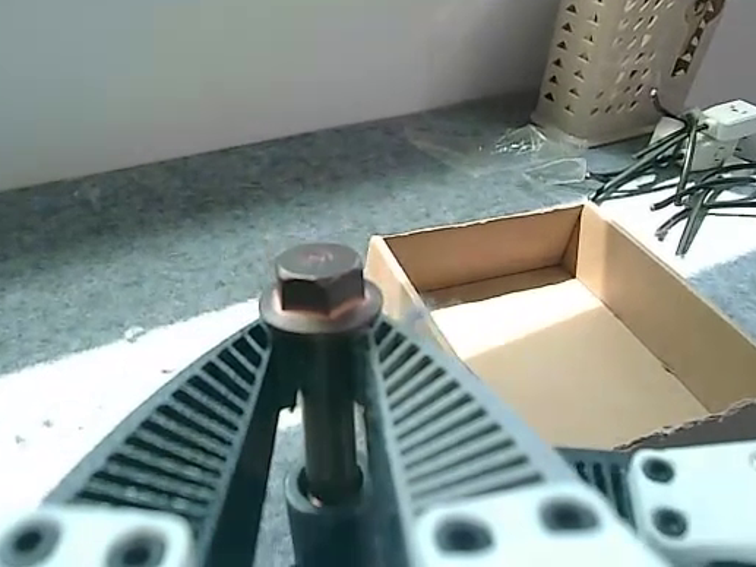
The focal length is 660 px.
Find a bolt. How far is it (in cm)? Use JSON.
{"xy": [319, 282], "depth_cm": 9.8}
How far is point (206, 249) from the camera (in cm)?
42.6
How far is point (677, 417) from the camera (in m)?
0.34
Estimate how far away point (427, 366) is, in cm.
9.6
